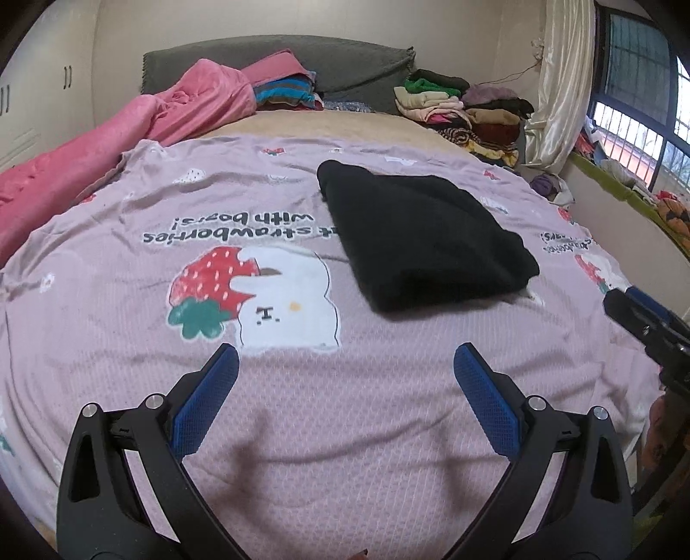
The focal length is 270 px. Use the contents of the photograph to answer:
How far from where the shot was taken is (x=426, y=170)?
1.850 feet

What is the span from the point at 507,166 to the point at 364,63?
131.8 centimetres

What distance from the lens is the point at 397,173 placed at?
501 mm

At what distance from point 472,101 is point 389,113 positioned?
2.159 ft

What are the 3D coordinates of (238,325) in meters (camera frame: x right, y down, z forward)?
(-0.082, 0.039, 0.191)

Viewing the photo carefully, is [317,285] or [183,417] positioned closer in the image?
[183,417]

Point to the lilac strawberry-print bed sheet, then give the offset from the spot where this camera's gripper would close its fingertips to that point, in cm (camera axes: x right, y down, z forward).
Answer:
(130, 345), offset (-16.7, 2.1, 2.1)

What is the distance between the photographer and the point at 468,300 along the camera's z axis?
0.236 m

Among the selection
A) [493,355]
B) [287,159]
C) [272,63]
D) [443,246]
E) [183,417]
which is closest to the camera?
[183,417]

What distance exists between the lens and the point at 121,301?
0.183m

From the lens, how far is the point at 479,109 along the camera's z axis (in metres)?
1.405

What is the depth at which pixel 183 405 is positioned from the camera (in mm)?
64

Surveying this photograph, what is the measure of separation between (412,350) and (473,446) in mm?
83

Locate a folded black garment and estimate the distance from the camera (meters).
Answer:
(423, 241), 0.211 meters

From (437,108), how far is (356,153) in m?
1.255

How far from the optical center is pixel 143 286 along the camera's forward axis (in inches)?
8.05

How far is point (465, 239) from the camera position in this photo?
224mm

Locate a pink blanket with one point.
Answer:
(108, 129)

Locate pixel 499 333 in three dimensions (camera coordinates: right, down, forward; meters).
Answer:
(0.139, 0.053, 0.205)

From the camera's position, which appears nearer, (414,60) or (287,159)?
(287,159)
